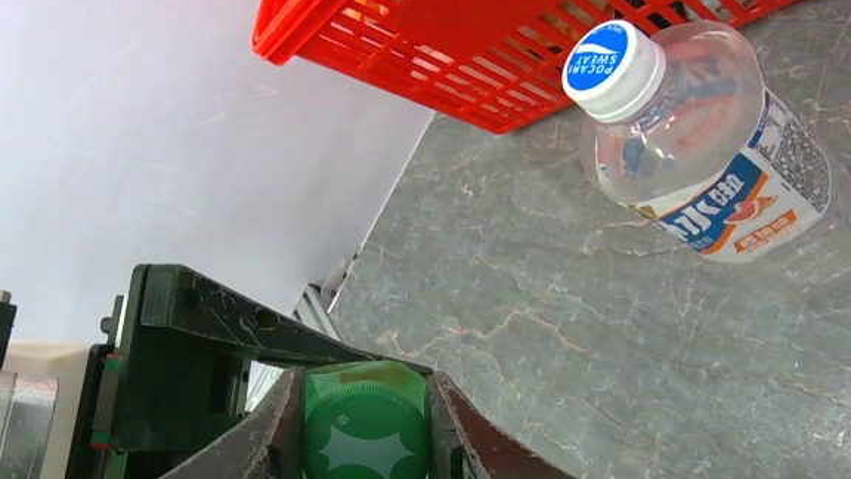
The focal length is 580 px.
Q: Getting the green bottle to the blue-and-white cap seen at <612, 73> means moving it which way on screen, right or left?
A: Right
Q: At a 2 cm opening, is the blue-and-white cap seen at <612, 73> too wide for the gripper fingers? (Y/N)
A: Y
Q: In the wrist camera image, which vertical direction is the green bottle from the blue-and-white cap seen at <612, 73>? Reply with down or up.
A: Down
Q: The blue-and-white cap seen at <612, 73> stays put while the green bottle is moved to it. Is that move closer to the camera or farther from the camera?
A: Farther
